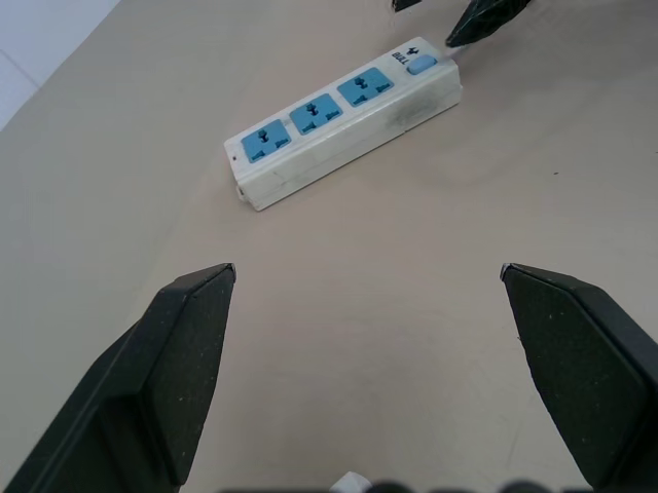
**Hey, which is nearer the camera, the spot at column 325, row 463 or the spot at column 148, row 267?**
the spot at column 325, row 463

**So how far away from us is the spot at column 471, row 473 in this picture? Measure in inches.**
about 6.9 inches

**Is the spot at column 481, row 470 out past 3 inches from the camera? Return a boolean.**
true

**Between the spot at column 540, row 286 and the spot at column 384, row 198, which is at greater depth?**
the spot at column 384, row 198

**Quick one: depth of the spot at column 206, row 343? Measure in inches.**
about 3.2 inches

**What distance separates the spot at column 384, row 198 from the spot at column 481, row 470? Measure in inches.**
about 6.9 inches

